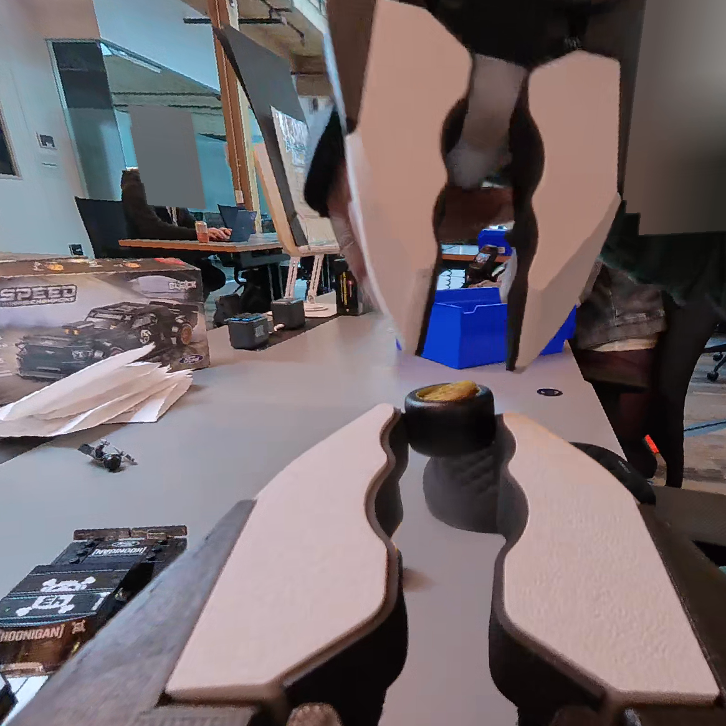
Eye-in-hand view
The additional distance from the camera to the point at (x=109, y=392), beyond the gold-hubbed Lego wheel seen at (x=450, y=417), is 47.7 centimetres.
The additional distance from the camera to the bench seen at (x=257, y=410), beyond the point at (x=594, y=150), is 48.7 centimetres.
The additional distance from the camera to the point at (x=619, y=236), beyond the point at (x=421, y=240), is 17.0 centimetres.
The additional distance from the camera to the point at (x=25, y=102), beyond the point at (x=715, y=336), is 239.9 centimetres.
